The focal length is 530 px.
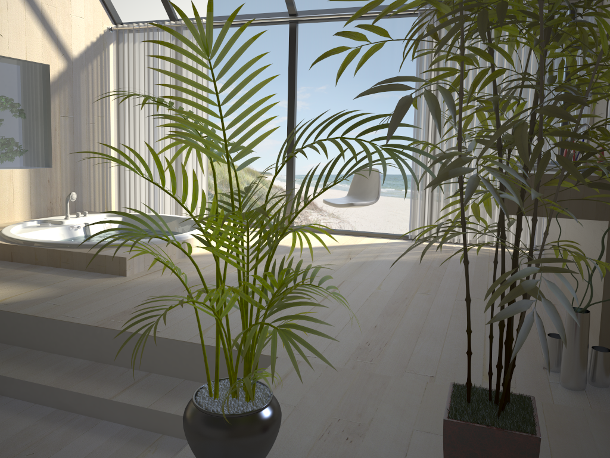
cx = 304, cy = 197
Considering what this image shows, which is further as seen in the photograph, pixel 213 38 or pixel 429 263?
pixel 213 38

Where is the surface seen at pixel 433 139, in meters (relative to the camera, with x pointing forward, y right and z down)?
(4.66, 1.14, -0.51)

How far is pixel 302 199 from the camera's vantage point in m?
15.5

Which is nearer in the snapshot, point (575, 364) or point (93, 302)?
point (575, 364)

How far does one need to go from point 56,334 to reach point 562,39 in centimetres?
247

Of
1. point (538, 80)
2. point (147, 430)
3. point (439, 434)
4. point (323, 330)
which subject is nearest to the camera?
point (538, 80)

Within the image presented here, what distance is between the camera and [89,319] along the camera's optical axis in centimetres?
256

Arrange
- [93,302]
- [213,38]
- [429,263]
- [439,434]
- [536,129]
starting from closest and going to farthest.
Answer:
1. [536,129]
2. [439,434]
3. [93,302]
4. [429,263]
5. [213,38]

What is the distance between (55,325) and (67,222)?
2.29m

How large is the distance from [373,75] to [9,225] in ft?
40.0

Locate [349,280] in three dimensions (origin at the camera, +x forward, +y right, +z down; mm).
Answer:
(3411, 291, 538)

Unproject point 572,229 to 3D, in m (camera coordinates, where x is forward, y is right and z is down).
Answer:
(2.94, 1.49, 0.18)

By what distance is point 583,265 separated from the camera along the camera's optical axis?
254cm

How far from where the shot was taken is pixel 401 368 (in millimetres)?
2081

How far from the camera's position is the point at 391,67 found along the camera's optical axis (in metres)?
14.9

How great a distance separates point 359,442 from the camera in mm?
1555

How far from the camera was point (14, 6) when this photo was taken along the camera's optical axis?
4.58 meters

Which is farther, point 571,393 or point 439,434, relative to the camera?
point 571,393

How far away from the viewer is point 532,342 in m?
2.40

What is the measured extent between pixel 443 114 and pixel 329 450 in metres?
3.63

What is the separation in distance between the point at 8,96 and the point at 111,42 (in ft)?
4.78

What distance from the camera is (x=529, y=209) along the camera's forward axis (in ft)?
7.06

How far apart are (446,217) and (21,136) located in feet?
12.8
